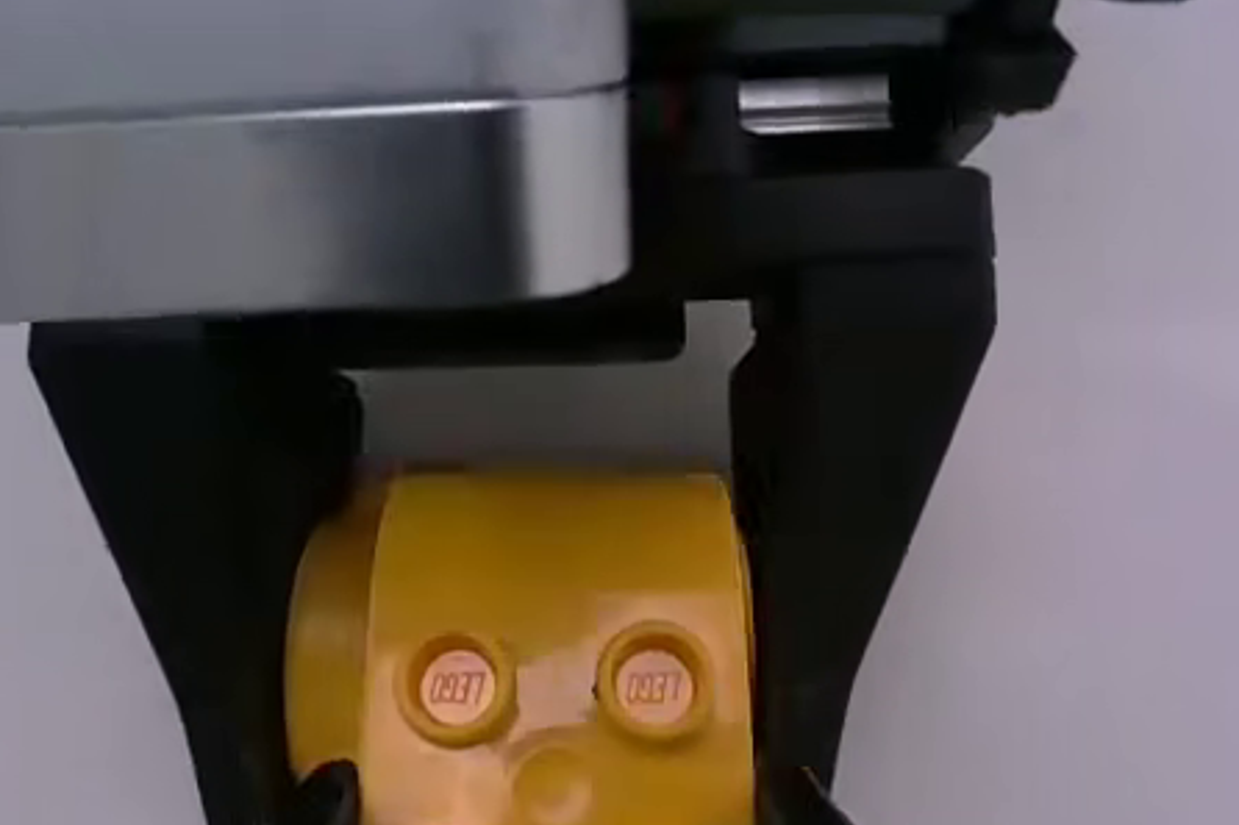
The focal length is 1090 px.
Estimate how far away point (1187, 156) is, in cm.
20.7
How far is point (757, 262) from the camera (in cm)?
10.1
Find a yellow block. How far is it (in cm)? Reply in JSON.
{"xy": [548, 676], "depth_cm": 8.9}
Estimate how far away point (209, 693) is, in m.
0.117
